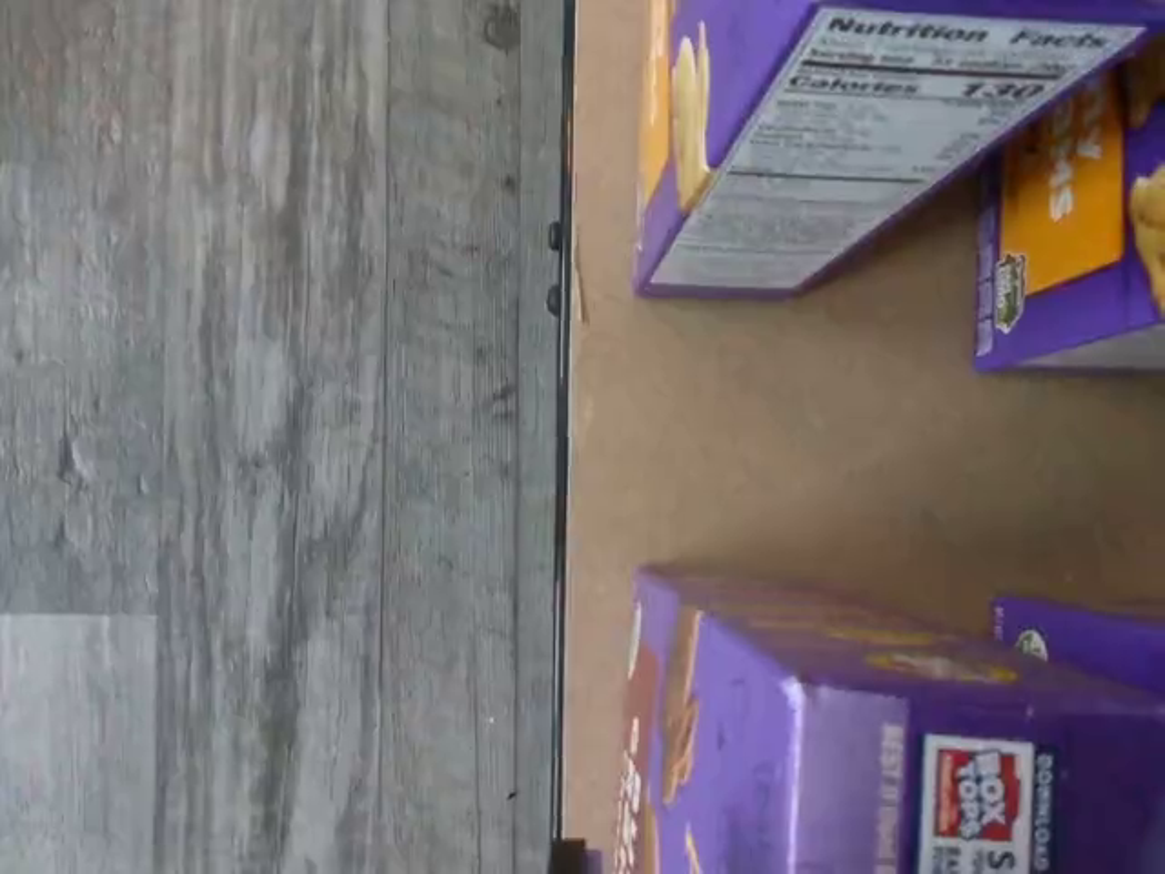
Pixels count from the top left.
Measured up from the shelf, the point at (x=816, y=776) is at 20 centimetres.
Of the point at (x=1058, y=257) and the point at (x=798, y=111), the point at (x=1058, y=257) is lower.
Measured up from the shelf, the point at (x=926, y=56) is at 18 centimetres.
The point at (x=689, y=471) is 0 centimetres above the shelf.
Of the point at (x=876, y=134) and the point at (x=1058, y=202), the point at (x=876, y=134) is higher.
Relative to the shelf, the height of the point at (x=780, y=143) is 15 centimetres.
